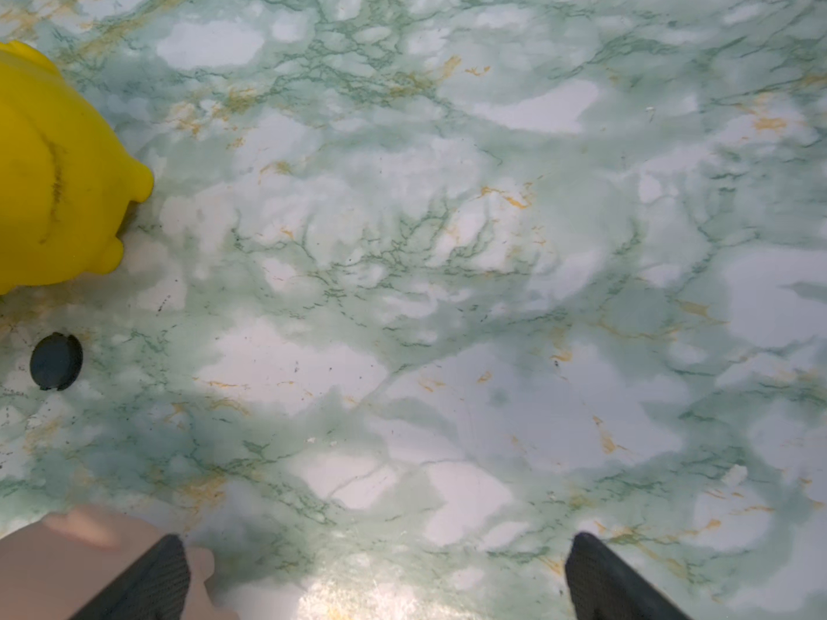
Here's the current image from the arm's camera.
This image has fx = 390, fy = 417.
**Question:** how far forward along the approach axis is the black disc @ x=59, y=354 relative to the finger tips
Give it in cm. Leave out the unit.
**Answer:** 15.4

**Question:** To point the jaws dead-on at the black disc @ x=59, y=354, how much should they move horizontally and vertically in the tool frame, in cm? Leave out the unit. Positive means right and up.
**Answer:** -19.9, -3.5

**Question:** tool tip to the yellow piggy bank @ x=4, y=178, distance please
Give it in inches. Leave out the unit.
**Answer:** 9.0

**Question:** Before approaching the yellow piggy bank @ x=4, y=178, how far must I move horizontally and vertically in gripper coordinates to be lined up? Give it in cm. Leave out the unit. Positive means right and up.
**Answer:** -17.4, 6.6

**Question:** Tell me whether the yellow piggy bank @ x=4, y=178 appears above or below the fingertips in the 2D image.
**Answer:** above

